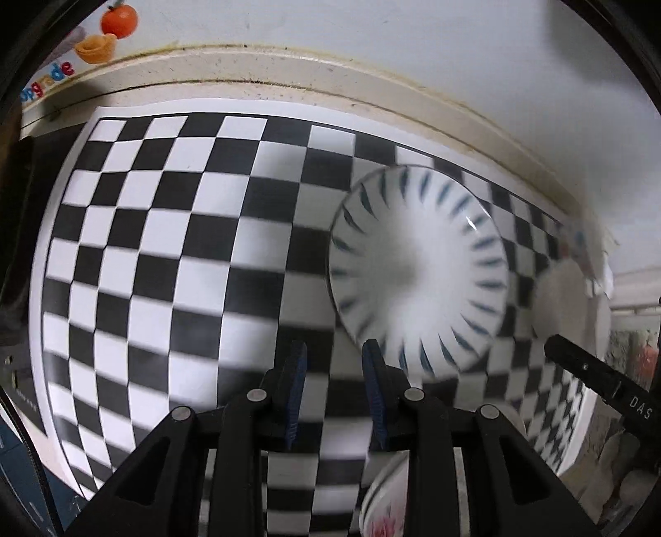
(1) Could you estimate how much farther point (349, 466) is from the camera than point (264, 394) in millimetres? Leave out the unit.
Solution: 104
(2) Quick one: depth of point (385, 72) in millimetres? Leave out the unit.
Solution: 197
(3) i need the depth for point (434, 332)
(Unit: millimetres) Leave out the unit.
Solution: 207
